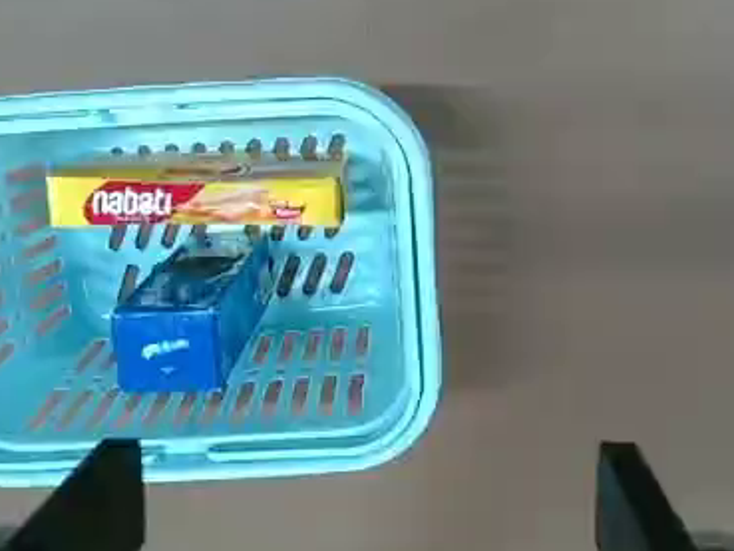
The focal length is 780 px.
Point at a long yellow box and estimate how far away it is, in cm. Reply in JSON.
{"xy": [166, 187], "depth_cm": 51.5}
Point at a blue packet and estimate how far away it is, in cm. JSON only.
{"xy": [183, 327], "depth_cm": 45.1}
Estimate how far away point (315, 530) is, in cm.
68.0
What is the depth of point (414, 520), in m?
0.68
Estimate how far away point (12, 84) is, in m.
0.60
